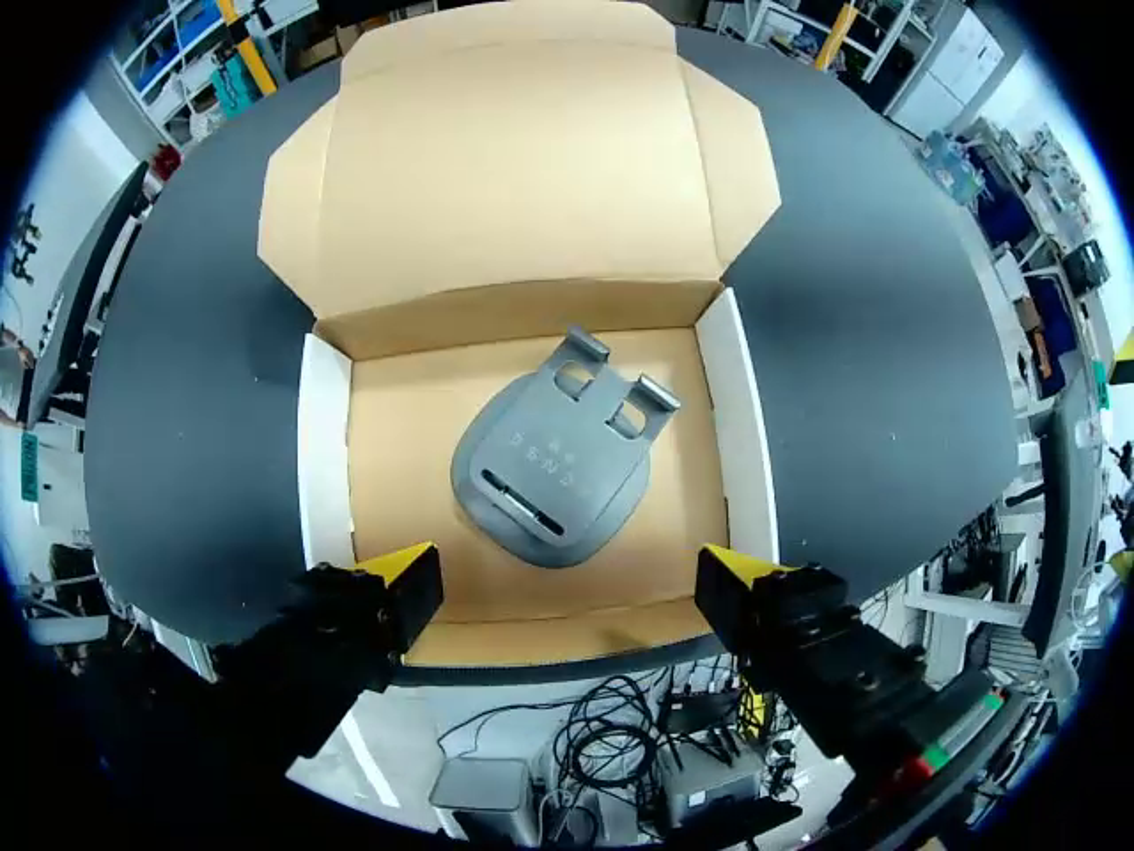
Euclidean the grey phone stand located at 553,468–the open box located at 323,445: 10.8 cm
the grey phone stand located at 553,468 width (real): 8.3 cm
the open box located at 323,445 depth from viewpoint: 14.7 cm
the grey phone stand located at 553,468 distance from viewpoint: 14.9 cm
